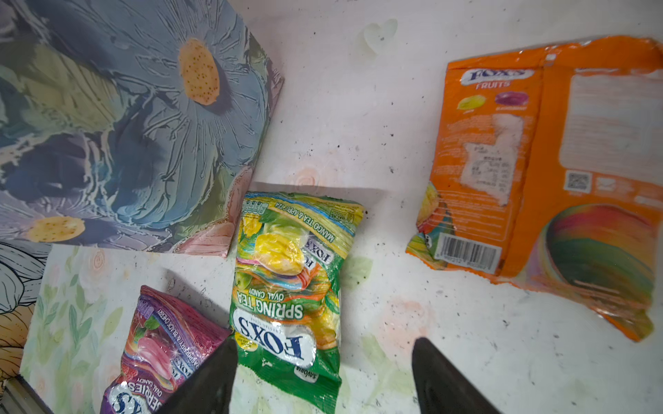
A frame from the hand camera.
[request] If the green packet located at x=298, y=230 and the orange-red packet located at x=542, y=206 swapped places, which way would the orange-red packet located at x=542, y=206 have to move across the image, left or right?
[reply] Left
[request] One statement says the orange-red packet located at x=542, y=206 is right of the image centre; another says it is left. Which should be accepted, the second or the first?
[reply] The first
